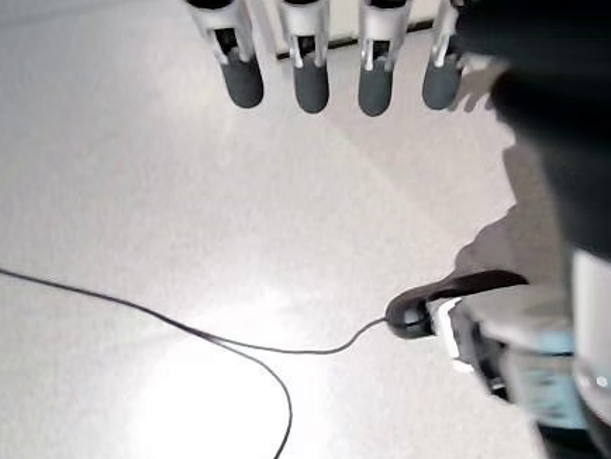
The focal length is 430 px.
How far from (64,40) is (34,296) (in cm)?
40.6

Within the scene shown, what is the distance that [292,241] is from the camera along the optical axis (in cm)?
62.6

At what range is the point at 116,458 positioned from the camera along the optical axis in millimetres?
576

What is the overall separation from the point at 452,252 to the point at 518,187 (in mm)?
137

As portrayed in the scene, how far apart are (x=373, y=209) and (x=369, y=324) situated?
6.54 inches

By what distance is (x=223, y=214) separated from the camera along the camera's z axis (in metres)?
0.65

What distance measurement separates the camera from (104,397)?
1.969ft

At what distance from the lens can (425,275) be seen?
0.59 meters

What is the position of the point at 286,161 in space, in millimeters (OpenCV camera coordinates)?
(-26, -102, 659)

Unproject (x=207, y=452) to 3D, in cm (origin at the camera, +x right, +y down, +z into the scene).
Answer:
(-12.4, 28.8, 56.4)

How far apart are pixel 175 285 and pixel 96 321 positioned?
0.386 feet

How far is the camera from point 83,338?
0.63 m

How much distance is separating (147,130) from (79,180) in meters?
0.12

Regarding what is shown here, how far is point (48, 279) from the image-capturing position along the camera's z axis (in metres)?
0.65

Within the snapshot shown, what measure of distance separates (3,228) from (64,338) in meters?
0.19

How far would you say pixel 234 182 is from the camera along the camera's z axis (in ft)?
2.16

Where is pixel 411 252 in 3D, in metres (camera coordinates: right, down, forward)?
(0.152, 0.032, 0.603)

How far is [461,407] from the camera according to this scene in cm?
54.7
